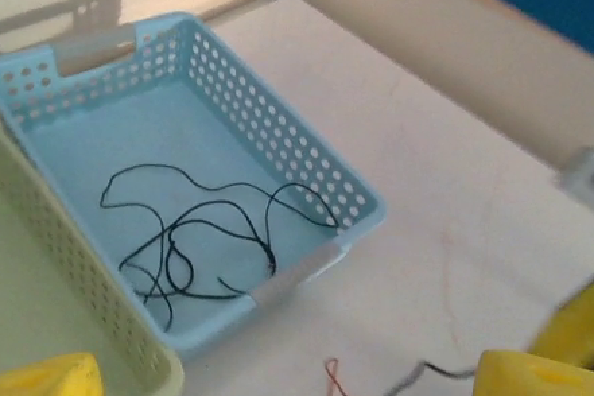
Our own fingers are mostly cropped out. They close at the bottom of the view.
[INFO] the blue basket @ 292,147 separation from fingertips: 40.3 cm.
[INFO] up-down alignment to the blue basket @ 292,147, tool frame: Down: 11.3 cm.
